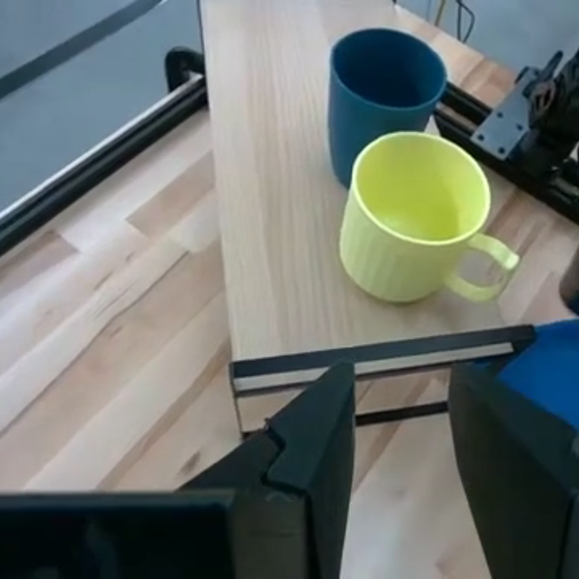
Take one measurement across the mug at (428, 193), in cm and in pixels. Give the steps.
Real size ≈ 10.5 cm
Endpoints: (428, 134), (428, 295)
Apparent size = 295 - 134 = 161 px
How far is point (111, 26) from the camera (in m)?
1.879
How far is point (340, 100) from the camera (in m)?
0.343
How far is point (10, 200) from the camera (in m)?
1.471
